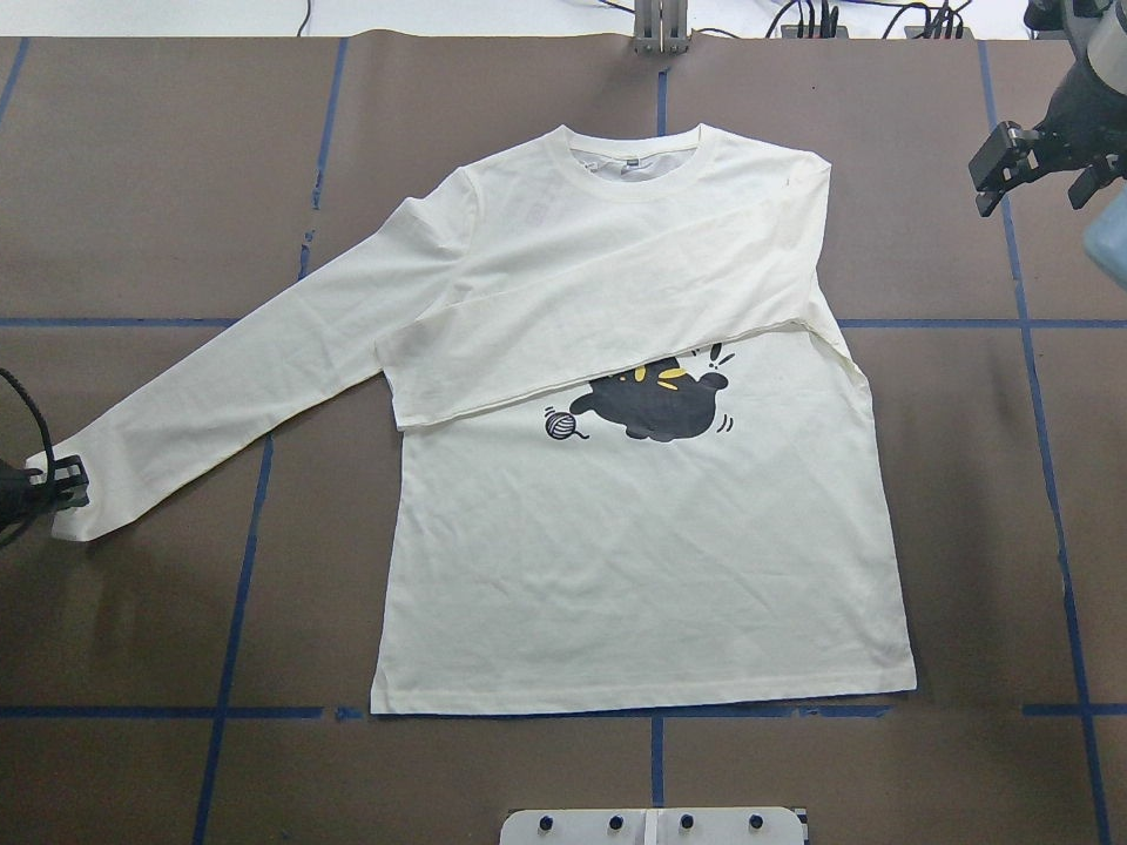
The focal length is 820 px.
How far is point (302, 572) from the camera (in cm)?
79.6
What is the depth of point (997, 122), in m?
0.998
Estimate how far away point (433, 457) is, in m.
0.840
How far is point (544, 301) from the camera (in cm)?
89.8
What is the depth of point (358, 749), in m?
0.741
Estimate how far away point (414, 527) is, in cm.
81.6
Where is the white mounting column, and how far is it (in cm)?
(722, 825), 71.1 cm
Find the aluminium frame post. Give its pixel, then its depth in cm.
(661, 26), 99.1 cm
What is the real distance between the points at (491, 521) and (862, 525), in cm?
36.9
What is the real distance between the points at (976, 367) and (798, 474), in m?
0.234
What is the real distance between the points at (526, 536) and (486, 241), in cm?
34.6
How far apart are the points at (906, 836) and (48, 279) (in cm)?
105.0
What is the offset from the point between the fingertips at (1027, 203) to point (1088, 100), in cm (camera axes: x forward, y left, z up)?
-15.5, 2.0, 3.5
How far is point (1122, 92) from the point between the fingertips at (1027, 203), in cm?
17.6
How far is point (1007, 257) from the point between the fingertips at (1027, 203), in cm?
17.7
